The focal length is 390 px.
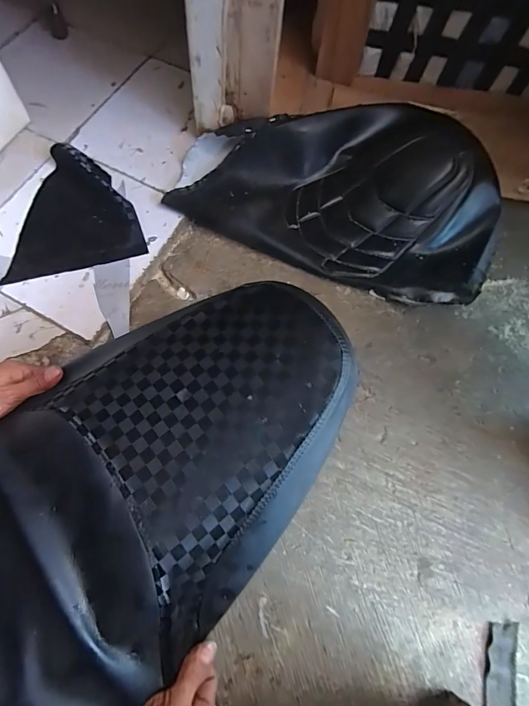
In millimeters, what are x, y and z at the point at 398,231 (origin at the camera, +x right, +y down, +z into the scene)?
(225, -207, 664)

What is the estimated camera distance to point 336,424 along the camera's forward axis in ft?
1.288

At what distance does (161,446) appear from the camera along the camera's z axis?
14.37 inches

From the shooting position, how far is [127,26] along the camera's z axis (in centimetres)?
79.8

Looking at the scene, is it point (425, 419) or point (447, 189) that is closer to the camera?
point (425, 419)

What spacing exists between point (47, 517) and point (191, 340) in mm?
217

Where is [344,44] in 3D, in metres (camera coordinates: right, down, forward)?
(0.148, -0.576, 0.706)

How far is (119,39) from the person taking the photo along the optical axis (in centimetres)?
79.0

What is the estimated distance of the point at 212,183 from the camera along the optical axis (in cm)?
65.9

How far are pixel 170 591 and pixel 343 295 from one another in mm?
462

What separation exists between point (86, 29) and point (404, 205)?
78.1 cm

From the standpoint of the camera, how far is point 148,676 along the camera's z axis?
369 mm

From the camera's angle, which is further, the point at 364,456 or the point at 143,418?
the point at 364,456

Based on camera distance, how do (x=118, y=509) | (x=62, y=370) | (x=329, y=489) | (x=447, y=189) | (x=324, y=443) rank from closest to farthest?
(x=118, y=509) → (x=324, y=443) → (x=62, y=370) → (x=329, y=489) → (x=447, y=189)

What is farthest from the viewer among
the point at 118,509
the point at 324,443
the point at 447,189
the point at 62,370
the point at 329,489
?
the point at 447,189

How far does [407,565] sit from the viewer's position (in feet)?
1.644

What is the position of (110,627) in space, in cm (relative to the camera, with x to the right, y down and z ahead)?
(-13.6, 23.9, 34.1)

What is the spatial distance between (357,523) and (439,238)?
0.464m

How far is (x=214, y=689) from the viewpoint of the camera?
15.74 inches

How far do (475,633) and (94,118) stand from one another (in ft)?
3.266

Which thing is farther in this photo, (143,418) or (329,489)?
(329,489)

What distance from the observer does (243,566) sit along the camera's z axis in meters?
0.386

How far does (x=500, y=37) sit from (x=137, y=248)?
0.728 metres
